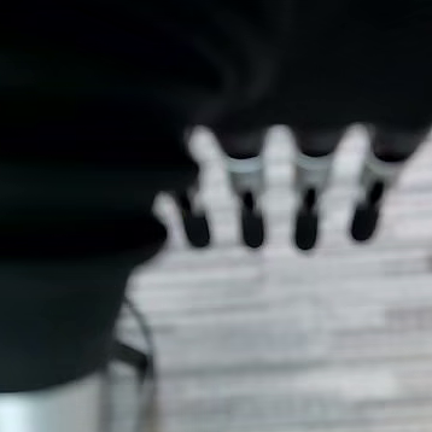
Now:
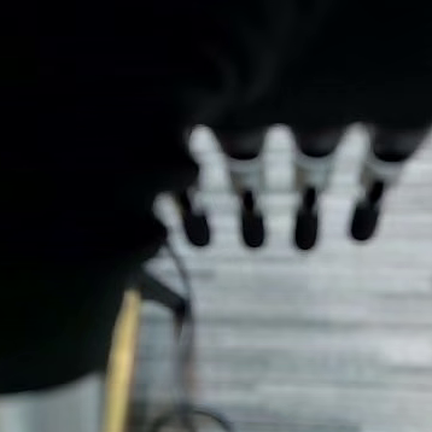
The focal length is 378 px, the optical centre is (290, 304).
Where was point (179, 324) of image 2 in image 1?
[141, 380]
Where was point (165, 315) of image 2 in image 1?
[128, 373]
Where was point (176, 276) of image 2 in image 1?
[139, 334]
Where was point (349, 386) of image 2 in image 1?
[315, 427]
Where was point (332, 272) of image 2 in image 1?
[290, 315]
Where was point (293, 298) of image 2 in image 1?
[254, 344]
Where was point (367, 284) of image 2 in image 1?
[324, 323]
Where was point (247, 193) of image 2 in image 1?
on the gripper
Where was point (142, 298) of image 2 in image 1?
hidden
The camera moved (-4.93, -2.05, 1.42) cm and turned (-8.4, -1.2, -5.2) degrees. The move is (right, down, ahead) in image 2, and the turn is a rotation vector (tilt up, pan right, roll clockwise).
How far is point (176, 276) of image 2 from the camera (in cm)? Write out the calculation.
Same point in image 1: (139, 334)
Lens distortion: small
Corrected for the turn = (139, 334) rotated by (8.4, 1.2, 5.2) degrees = (148, 265)
Shift in x = 148 − 176 = -28 px
Pixels from centre = 148 − 290 = -142 px
Depth = (focal length × move right − pixels from centre × move ahead) / shift = (378 × (-4.93) − (-142) × 1.42) / (-28) = (-1863.54 − (-201.64)) / (-28) = -1661.9 / (-28) = 59.4 cm
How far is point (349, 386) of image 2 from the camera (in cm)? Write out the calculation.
Same point in image 1: (315, 427)
Lens distortion: small
Corrected for the turn = (315, 427) rotated by (8.4, 1.2, 5.2) degrees = (314, 370)
Shift in x = 314 − 349 = -35 px
Pixels from centre = 314 − 290 = 24 px
Depth = (focal length × move right − pixels from centre × move ahead) / shift = (378 × (-4.93) − 24 × 1.42) / (-35) = (-1863.54 − 34.08) / (-35) = -1897.62 / (-35) = 54.2 cm
